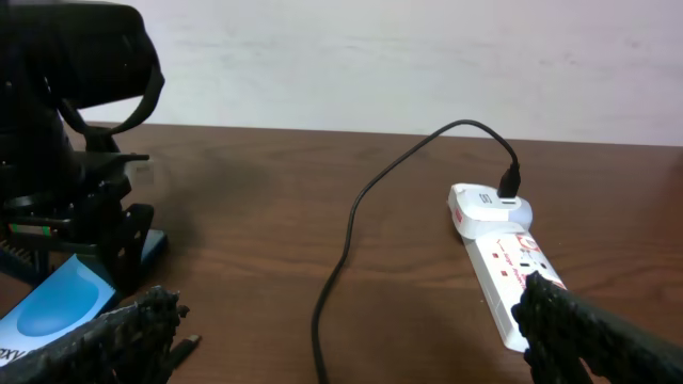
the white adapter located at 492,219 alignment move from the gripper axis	Right: 149 millimetres, down: 94 millimetres
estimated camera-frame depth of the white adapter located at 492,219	337 millimetres
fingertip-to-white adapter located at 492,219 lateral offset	Right: 149 millimetres
